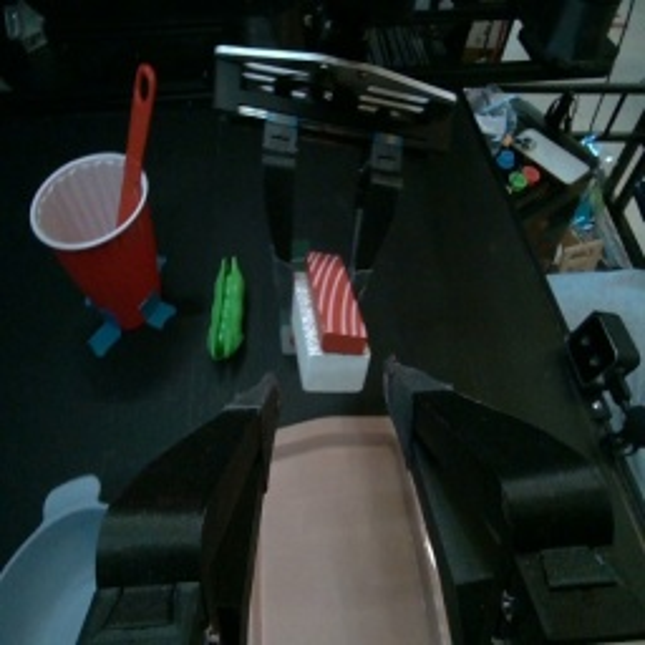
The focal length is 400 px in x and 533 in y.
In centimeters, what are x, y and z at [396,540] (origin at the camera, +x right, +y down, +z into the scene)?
(6.0, 13.4, 32.6)

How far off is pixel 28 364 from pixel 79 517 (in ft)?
0.57

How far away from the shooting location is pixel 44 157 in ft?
1.78

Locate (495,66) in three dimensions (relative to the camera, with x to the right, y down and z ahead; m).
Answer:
(0.299, -0.340, 0.685)

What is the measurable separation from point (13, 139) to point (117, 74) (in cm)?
16.9

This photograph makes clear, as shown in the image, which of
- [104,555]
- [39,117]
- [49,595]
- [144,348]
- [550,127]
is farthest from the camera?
[550,127]

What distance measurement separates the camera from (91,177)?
0.39 metres

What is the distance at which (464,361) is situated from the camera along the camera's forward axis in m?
0.41

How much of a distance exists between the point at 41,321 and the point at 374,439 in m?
0.36

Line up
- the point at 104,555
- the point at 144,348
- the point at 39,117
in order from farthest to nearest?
the point at 39,117 > the point at 144,348 > the point at 104,555

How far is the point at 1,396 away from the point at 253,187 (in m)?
0.33

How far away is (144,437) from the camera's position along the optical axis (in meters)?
0.37

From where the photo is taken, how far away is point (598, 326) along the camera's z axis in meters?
0.38

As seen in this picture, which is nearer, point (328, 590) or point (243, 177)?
point (328, 590)

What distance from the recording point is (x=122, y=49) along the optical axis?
0.66 metres

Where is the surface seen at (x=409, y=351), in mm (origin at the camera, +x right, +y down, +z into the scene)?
(90, 21, 418)

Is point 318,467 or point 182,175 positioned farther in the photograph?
point 182,175

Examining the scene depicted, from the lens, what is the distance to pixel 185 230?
0.49m

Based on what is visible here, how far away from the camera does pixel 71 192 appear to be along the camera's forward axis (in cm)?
37.5

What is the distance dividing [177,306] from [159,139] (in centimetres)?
24.1

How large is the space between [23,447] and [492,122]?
0.88 metres

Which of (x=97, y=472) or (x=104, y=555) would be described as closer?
(x=104, y=555)

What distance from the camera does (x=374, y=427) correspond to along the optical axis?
36.6 cm
